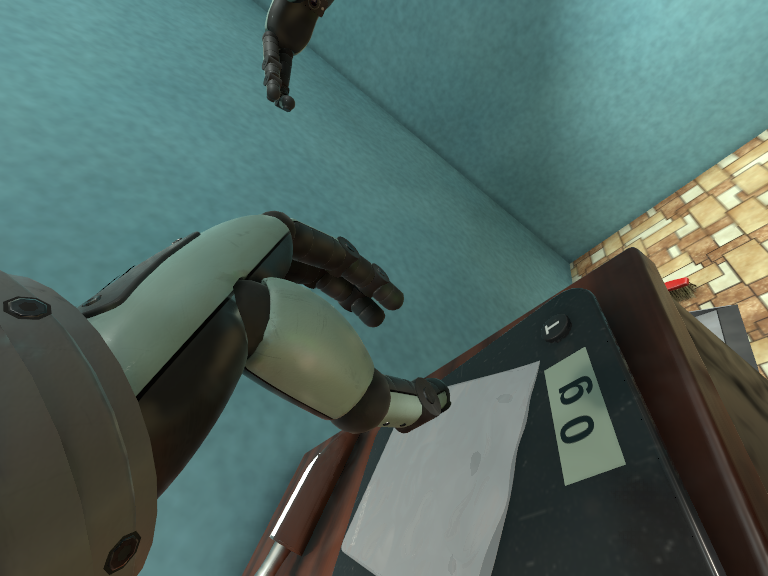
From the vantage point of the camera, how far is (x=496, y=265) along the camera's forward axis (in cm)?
133.4

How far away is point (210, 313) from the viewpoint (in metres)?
0.065

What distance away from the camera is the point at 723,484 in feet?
0.348

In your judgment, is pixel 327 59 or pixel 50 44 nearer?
pixel 50 44

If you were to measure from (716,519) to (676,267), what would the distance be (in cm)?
142.5

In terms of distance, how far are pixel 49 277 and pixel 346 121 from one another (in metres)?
1.096

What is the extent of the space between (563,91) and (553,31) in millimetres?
209

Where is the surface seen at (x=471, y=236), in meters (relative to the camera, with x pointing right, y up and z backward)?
(0.345, 0.203, -1.360)

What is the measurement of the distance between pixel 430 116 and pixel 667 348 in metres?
1.634

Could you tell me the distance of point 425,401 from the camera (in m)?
0.113

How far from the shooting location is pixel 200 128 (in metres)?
0.891

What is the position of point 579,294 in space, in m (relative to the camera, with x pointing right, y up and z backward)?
(0.109, -0.004, -0.193)

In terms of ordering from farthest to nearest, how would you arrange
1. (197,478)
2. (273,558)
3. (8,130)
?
(8,130) > (197,478) > (273,558)

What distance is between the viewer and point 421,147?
159.9cm

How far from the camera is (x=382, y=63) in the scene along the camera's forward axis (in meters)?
1.504

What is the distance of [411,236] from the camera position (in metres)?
1.132

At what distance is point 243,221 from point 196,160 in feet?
2.881

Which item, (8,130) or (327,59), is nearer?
(8,130)

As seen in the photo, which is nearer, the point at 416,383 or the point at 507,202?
the point at 416,383

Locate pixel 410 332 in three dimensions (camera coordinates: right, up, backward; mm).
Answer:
(67, -113, -879)

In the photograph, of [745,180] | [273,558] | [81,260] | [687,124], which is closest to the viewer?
[273,558]

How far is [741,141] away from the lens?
1.279 metres

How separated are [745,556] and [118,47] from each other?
1326mm
